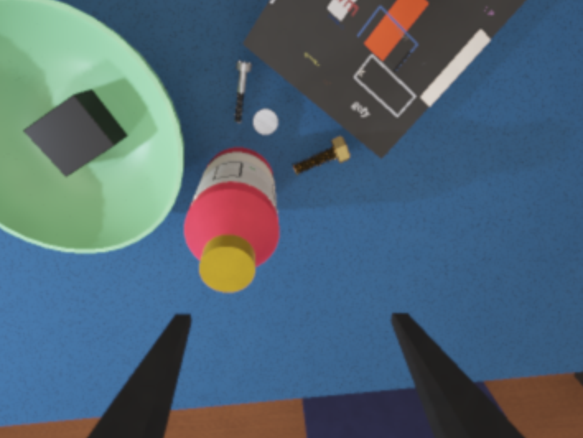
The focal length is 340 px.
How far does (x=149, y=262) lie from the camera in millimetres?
329

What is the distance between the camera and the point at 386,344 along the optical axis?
0.407 m

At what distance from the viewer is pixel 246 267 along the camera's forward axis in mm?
182

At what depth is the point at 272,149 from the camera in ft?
0.951

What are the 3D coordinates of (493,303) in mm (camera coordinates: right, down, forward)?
(222, 95, 390)

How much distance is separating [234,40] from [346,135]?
11.2 centimetres

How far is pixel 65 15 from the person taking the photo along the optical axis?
0.203 meters

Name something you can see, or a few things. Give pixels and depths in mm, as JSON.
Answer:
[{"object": "bowl", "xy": [15, 81], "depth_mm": 239}, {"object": "bottle", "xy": [233, 219], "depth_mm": 194}, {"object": "book", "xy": [394, 35], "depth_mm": 237}, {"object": "bolt", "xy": [325, 155], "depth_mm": 283}, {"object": "coin", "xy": [265, 121], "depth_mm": 277}]

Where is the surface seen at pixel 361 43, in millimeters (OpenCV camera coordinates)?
(45, -115, 237)

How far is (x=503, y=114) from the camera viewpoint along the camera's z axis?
0.968 ft

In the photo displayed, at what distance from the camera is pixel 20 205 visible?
0.255 metres

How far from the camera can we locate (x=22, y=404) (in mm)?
406
